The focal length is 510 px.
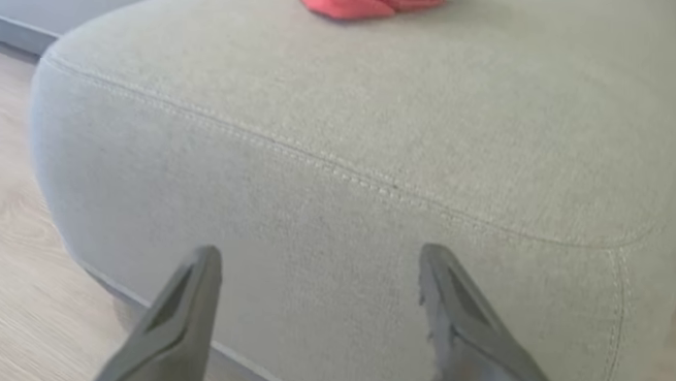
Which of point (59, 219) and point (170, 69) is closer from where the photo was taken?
point (170, 69)

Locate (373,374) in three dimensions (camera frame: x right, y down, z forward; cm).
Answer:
(2.5, 13.2, 36.0)

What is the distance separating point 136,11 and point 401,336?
1.249ft

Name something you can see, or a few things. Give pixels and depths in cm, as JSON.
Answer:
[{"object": "seat", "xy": [399, 152], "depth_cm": 32.1}]

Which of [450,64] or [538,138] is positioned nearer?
[538,138]

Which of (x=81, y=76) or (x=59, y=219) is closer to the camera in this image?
(x=81, y=76)

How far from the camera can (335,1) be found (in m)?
0.44

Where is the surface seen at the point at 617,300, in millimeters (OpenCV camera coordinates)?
(160, 63, 287)

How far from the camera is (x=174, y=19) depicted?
0.46 m

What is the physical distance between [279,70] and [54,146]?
22.9 cm

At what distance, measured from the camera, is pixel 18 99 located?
3.528 feet

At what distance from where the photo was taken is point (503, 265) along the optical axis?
28.7 centimetres

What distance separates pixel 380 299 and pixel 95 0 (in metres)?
0.95

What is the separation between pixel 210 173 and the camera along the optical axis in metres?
0.36

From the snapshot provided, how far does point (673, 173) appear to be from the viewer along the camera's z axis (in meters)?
0.33

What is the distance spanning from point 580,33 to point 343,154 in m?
0.28

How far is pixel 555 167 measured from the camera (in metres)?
0.31

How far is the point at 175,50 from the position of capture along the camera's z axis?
1.349 ft
